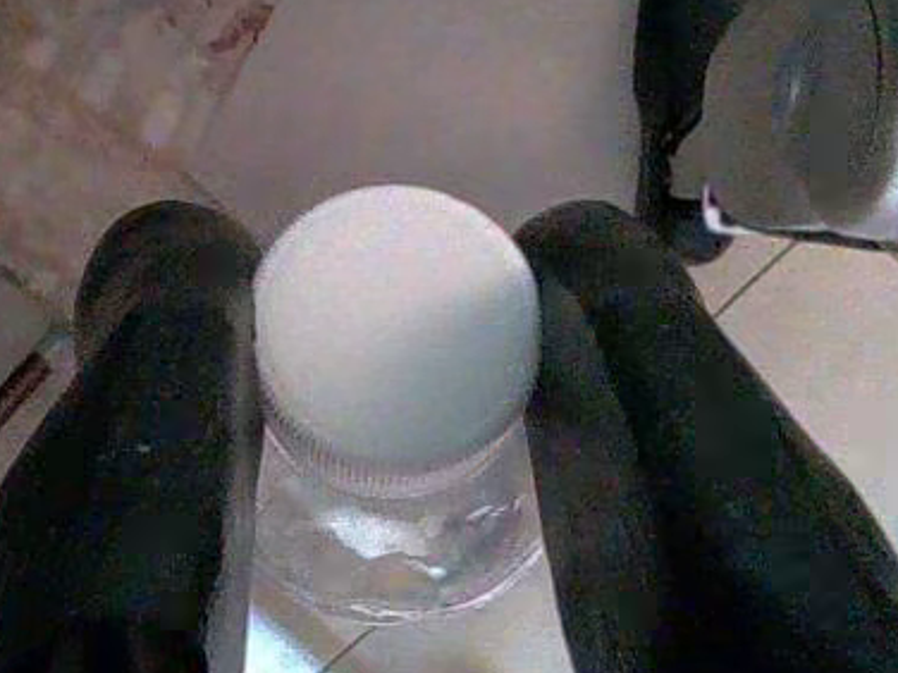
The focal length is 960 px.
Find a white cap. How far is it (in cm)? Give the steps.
Location: (395, 294)
Edges: (376, 186), (419, 477)
Apparent size = sqrt((419 - 376)^2 + (477 - 186)^2) = 294 px
Physical size: about 2.6 cm
Depth = focal length * physical size / apparent size = 960 * 2.6 / 294 = 8.5 cm
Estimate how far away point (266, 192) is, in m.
0.671
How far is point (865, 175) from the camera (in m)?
0.230
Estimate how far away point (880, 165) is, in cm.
22.5
